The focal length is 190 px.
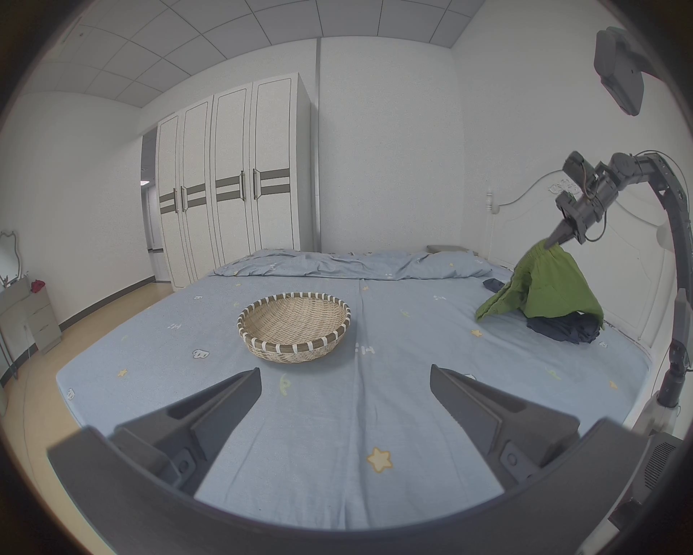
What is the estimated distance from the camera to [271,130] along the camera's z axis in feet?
3.76

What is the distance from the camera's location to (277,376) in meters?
0.34

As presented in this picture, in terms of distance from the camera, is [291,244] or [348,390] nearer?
[348,390]

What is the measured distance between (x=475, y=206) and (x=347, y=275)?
1.51 m

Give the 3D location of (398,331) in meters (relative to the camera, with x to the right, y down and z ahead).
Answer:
(0.142, 0.147, 0.492)

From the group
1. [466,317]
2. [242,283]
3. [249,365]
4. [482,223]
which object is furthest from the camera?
[482,223]

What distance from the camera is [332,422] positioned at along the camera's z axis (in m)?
0.25

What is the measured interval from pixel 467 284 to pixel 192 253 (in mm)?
2181

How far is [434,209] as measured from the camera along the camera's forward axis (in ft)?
5.86

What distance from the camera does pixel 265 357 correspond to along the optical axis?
33.2 cm

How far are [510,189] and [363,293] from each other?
1.31m

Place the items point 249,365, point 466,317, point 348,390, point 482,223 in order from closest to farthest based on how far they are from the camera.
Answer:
point 348,390 → point 249,365 → point 466,317 → point 482,223

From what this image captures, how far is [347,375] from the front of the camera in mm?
348

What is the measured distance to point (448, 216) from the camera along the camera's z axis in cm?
180.1

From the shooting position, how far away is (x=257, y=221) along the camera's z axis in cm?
138.0

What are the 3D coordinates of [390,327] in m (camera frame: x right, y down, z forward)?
(0.124, 0.140, 0.509)

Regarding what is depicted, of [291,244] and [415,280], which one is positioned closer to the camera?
[415,280]

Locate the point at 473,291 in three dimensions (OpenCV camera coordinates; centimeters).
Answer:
(56.9, 5.9, 74.3)

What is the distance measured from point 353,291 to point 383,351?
368 mm

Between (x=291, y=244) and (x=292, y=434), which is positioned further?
(x=291, y=244)

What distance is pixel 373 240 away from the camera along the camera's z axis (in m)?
1.91

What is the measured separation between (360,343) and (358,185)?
5.551 ft

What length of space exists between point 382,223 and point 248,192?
50.19 inches
